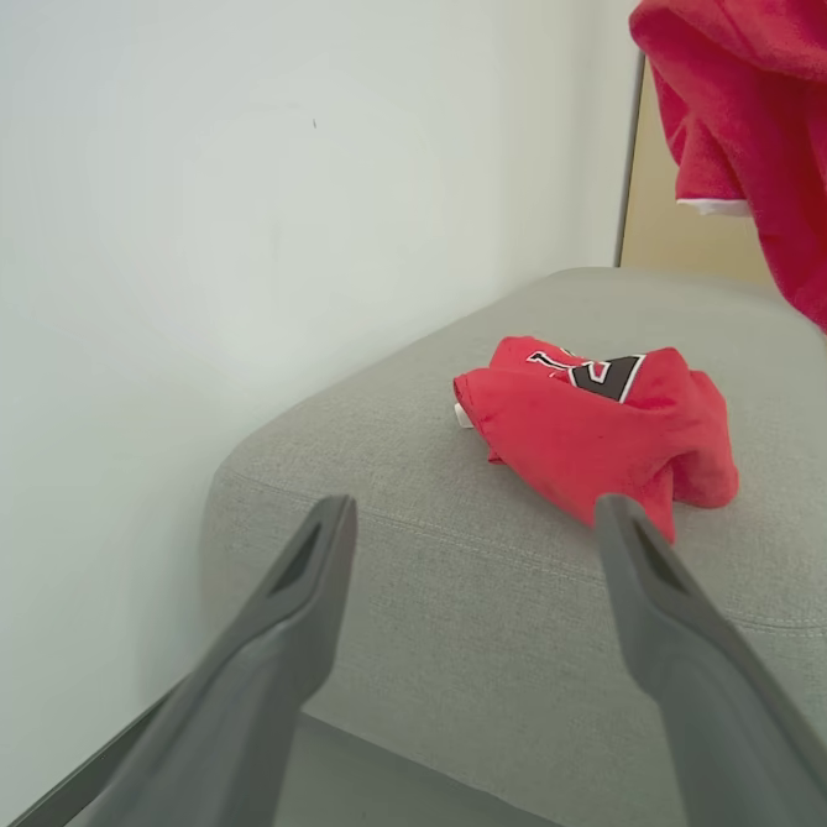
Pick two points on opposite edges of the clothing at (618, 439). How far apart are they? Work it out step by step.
Actual span ≈ 16.9 cm
Edge pixels: (475, 428), (730, 449)
Apparent span = sqrt((730 - 475)^2 + (449 - 428)^2) = 256 px
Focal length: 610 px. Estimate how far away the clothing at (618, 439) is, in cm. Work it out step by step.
Depth = focal length * actual span / apparent span = 610 * 16.9 / 256 = 40.3 cm
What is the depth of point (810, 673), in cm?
35.6
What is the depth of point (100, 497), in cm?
51.8
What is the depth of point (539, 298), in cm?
97.4
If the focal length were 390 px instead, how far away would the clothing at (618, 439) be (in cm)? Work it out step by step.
Depth = focal length * actual span / apparent span = 390 * 16.9 / 256 = 25.7 cm
